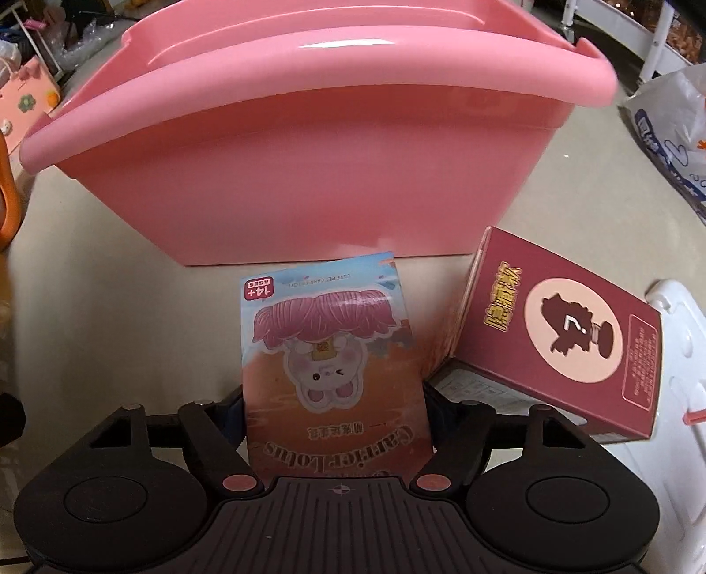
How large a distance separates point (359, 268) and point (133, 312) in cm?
20.1

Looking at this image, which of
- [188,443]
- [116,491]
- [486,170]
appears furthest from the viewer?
[486,170]

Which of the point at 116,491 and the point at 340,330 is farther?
the point at 340,330

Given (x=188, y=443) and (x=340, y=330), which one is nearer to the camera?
(x=188, y=443)

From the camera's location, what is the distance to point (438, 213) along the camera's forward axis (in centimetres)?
16.5

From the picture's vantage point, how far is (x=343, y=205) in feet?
0.52

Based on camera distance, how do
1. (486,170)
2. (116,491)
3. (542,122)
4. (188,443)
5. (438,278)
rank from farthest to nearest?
(438,278) > (486,170) > (542,122) > (188,443) > (116,491)

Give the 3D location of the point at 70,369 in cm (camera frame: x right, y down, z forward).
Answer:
(-23.3, 5.4, 21.5)

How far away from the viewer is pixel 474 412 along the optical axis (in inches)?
3.41

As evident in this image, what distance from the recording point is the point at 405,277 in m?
0.21

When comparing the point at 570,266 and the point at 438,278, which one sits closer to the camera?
the point at 570,266

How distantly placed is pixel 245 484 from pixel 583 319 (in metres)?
0.13

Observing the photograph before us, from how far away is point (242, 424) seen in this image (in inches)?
4.25

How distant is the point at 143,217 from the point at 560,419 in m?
0.22

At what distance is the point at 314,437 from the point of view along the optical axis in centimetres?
10.1

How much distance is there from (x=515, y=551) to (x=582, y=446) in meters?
0.04

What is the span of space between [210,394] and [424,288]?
0.508 feet

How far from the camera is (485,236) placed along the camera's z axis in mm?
126

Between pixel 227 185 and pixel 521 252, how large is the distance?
0.440 ft

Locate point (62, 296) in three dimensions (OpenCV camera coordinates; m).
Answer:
(-0.276, -0.011, 0.246)

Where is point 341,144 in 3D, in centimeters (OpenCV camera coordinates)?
(0.2, -6.4, 11.8)

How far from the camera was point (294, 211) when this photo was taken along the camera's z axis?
164 millimetres

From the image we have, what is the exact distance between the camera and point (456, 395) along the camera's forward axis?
12.5 cm
